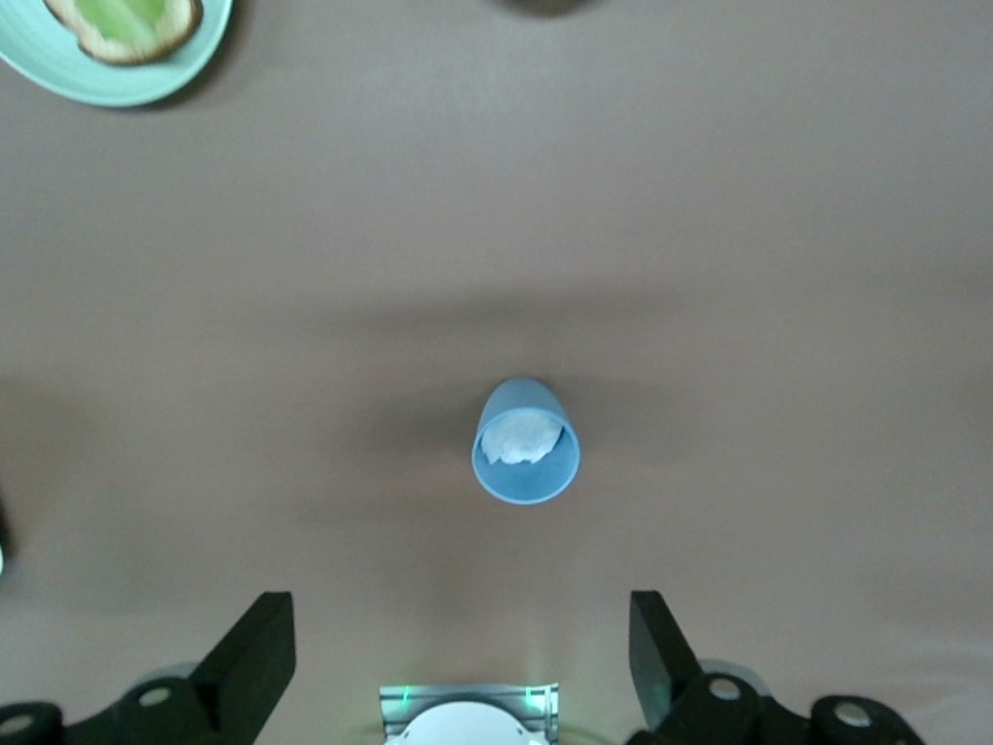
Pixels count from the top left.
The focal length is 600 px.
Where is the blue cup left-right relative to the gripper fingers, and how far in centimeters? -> Right by 2.9 centimeters
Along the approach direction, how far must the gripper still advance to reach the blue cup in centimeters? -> About 31.2 centimeters
